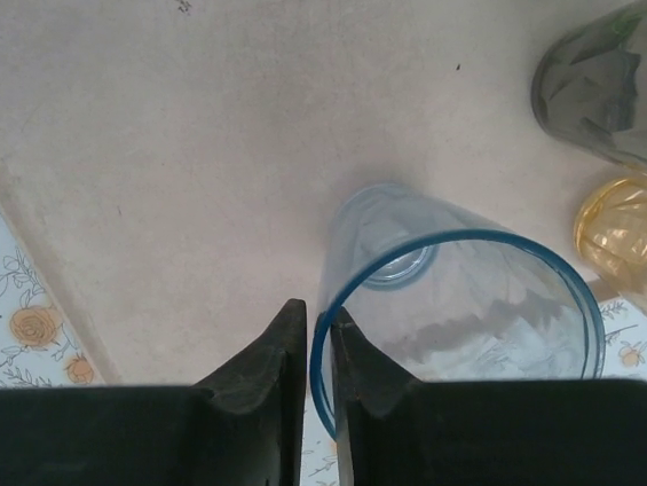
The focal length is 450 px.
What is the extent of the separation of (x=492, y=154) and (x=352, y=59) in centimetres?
9.3

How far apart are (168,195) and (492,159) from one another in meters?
0.180

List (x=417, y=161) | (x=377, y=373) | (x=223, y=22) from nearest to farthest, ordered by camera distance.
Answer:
(x=377, y=373), (x=223, y=22), (x=417, y=161)

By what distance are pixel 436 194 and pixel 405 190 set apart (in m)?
0.018

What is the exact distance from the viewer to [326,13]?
224mm

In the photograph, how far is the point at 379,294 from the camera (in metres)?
0.256

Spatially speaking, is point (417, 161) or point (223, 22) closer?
point (223, 22)

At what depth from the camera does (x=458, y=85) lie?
238 mm

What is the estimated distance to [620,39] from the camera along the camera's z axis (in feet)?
0.563

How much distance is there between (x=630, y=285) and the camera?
222 millimetres

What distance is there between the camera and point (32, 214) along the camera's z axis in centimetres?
24.3

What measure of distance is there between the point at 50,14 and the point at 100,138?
6.0 centimetres

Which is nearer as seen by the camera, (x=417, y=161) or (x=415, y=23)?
(x=415, y=23)

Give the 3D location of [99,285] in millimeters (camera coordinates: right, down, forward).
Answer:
(-132, 25, 258)

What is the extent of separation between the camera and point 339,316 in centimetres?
12.6

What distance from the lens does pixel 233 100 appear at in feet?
0.764

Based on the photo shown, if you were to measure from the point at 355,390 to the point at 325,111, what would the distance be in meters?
0.187

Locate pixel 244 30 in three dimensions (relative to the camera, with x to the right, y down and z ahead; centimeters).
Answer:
(-3.9, -10.5, 22.4)

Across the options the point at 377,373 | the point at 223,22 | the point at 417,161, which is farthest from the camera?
the point at 417,161

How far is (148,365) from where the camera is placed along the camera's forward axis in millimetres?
276

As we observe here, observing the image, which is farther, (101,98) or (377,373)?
(101,98)

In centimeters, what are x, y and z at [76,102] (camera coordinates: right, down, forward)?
(-12.7, -7.2, 22.8)

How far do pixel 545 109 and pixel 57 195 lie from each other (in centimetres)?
26.1
